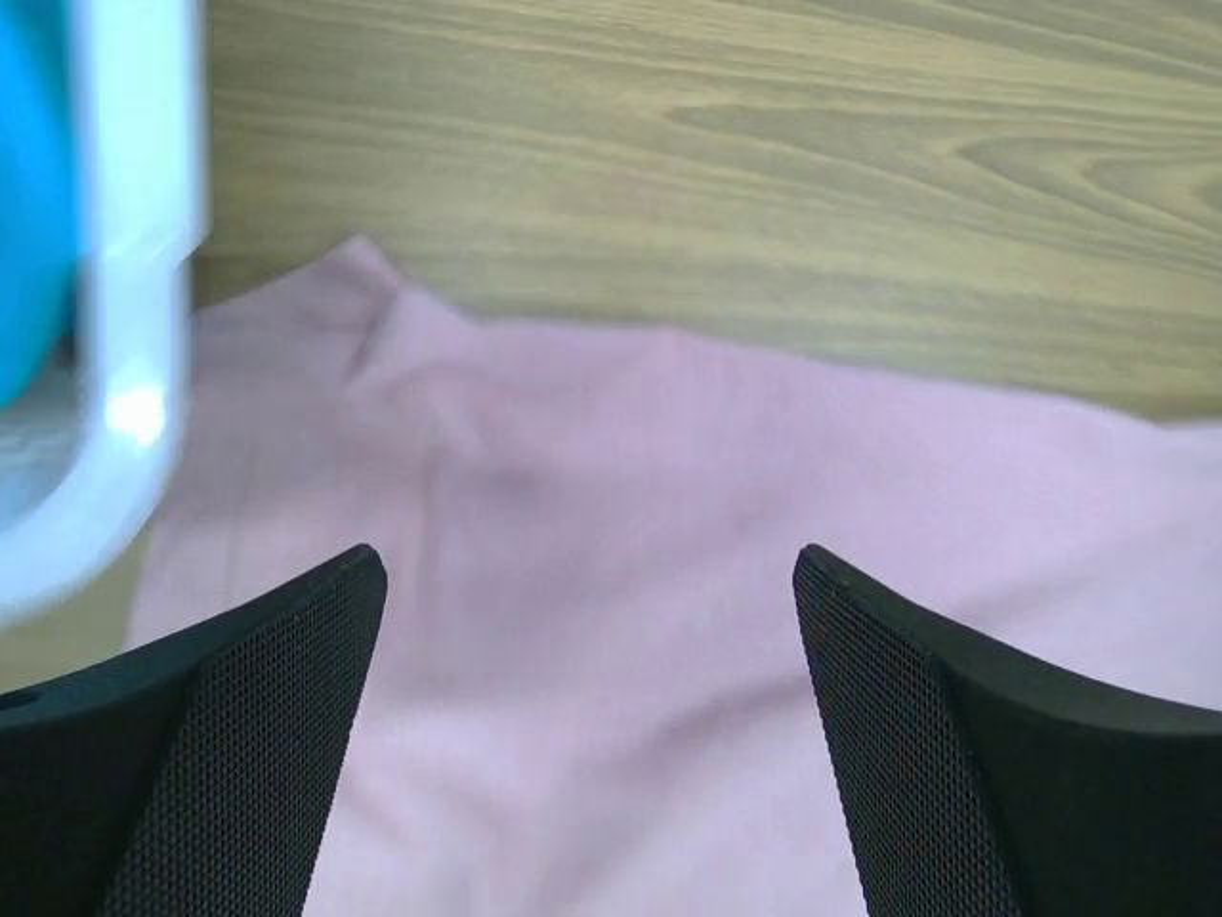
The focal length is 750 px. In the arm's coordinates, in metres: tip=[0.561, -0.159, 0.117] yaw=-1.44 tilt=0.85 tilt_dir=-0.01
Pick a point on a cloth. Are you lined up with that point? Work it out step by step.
Cloth: at (587, 736)
Going straight down, the gripper lands at: (552, 514)
Gap right in the picture ≈ 0.011 m
Gap up in the picture ≈ -0.075 m
Picture right, in the arm's axes = (cos(yaw), sin(yaw)) = (cos(-1.44), sin(-1.44)) = (0.130, -0.991)
Picture up, in the arm's axes = (-sin(yaw), cos(yaw)) = (0.991, 0.130)
Move = gap right × picture right + gap up × picture up = 0.011 × (0.130, -0.991) + (-0.075) × (0.991, 0.130) = (-0.073, -0.021) m
Goal = tip + move = (0.561, -0.159) + (-0.073, -0.021) = (0.488, -0.180) m
Distance to move = √((-0.073)² + (-0.021)²) = 0.076 m
Lined up (within 0.02 m)? 0.076 ≥ 0.02, so no
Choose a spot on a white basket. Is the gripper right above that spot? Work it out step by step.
White basket: at (90, 434)
Going straight down, the gripper lands at: (552, 514)
Gap right in the picture ≈ -0.084 m
Gap up in the picture ≈ 0.026 m
Picture right, in the arm's axes = (cos(yaw), sin(yaw)) = (cos(-1.44), sin(-1.44)) = (0.130, -0.991)
Picture up, in the arm's axes = (-sin(yaw), cos(yaw)) = (0.991, 0.130)
Move = gap right × picture right + gap up × picture up = -0.084 × (0.130, -0.991) + 0.026 × (0.991, 0.130) = (0.015, 0.087) m
Goal = tip + move = (0.561, -0.159) + (0.015, 0.087) = (0.576, -0.072) m
Distance to move = √(0.015² + 0.087²) = 0.088 m
Lined up (within 0.02 m)? 0.088 ≥ 0.02, so no
